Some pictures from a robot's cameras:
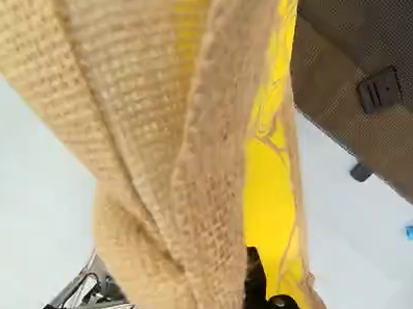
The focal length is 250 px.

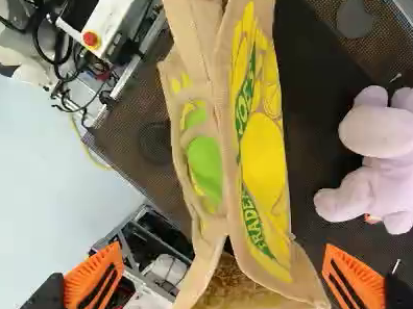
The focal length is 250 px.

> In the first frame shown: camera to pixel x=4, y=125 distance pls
49.7 inches
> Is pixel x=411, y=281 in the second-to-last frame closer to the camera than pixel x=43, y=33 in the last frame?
no
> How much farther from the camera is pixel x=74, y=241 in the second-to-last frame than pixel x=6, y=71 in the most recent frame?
24.2 inches
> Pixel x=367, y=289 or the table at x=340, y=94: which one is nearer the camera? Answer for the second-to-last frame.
the table at x=340, y=94
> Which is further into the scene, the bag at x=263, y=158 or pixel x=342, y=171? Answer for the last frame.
pixel x=342, y=171
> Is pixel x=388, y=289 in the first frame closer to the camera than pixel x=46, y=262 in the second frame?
yes
